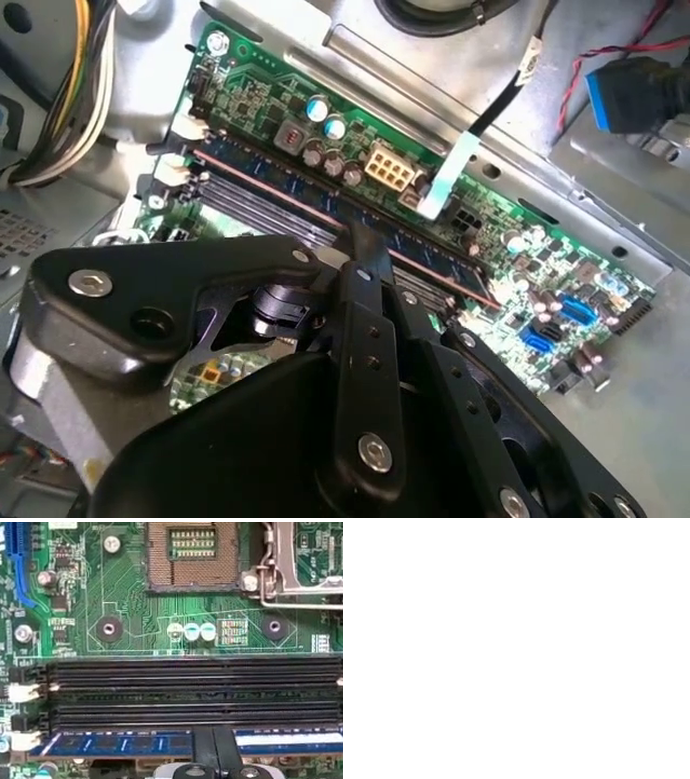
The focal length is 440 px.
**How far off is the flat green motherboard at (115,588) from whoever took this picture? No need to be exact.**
Approx. 20 centimetres.

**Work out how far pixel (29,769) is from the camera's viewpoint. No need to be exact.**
Approx. 21 centimetres.

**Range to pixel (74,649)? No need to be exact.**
Approx. 20 centimetres.

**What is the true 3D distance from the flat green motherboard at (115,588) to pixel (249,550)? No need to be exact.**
Approx. 6 centimetres.

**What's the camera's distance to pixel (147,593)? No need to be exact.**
Approx. 20 centimetres.

